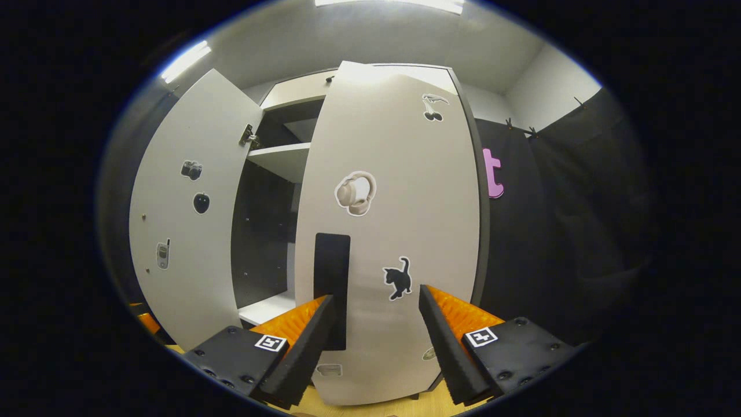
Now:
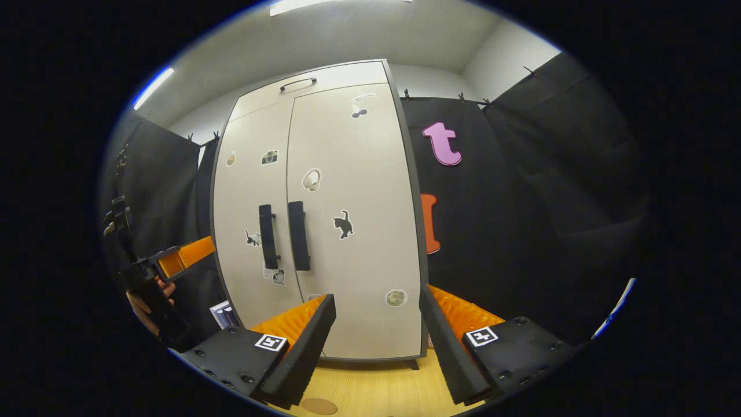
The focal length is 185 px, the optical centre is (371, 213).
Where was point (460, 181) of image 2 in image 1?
[499, 216]
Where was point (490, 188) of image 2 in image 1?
[527, 226]
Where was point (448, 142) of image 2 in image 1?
[493, 172]
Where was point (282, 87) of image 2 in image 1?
[329, 78]
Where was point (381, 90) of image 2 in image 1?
[451, 99]
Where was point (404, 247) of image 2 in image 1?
hidden
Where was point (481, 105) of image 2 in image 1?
[527, 134]
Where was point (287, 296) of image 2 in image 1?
hidden
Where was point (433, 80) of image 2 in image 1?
[476, 103]
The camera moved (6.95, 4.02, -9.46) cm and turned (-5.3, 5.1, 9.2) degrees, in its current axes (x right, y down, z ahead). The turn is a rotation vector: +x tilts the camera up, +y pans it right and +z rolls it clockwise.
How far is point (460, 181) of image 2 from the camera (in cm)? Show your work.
In image 1: (499, 216)
Lens distortion: too large to triangulate
Depth by eye ~ 85.6 cm
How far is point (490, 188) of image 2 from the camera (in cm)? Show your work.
In image 1: (527, 226)
Lens distortion: too large to triangulate
Depth by eye ~ 81.9 cm
